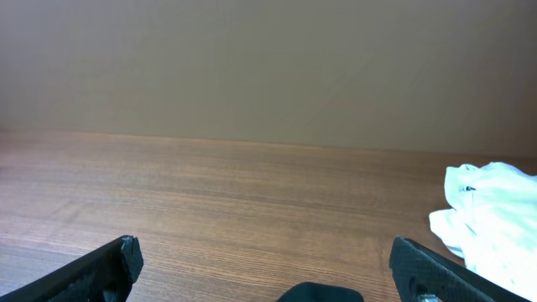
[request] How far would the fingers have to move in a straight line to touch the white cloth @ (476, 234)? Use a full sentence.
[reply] Distance from the claw tips to the white cloth @ (476, 234) is estimated at 330 mm.
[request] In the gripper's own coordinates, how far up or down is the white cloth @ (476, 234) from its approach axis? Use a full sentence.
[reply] The up/down offset of the white cloth @ (476, 234) from the tool axis, in the gripper's frame, is 146 mm down.
